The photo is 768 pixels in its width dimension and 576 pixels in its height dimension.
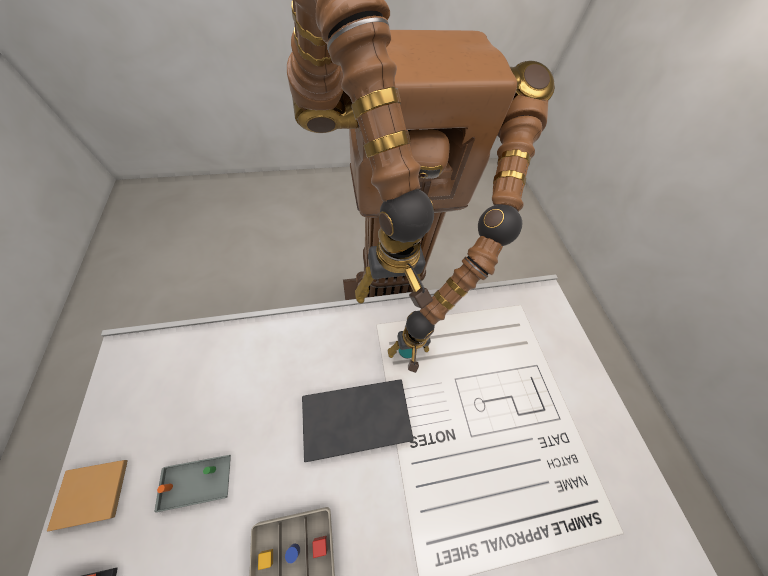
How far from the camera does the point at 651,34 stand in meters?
1.501

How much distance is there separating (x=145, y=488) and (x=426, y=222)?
0.944 m

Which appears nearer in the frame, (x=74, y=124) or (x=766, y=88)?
(x=766, y=88)

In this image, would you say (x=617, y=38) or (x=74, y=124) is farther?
(x=74, y=124)

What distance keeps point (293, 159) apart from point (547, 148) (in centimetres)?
208.2

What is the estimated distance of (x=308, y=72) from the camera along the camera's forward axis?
468 millimetres

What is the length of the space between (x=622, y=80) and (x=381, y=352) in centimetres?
213.9

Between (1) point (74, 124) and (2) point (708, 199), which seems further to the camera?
(1) point (74, 124)

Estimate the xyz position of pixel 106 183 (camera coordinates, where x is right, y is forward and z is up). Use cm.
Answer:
(-212.2, 217.8, 79.9)

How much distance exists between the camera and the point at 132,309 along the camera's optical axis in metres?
1.754

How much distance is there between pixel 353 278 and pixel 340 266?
209 millimetres

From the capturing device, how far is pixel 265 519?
2.292ft

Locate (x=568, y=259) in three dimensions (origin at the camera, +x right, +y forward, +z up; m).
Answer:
(1.410, 2.176, 0.218)

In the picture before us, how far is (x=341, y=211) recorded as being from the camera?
2269 mm

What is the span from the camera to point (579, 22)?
1.894 meters

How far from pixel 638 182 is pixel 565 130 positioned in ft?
2.396

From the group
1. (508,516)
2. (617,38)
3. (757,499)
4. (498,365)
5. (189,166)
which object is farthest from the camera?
(189,166)

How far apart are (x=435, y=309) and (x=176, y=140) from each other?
96.85 inches

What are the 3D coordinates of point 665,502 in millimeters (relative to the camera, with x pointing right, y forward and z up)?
(761, 770, -580)

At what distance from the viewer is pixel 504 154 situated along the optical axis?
639 millimetres

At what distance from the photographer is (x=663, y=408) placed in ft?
5.449

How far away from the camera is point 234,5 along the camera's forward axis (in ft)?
5.082

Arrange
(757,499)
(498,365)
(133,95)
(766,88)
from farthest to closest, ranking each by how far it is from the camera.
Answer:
1. (133,95)
2. (757,499)
3. (766,88)
4. (498,365)
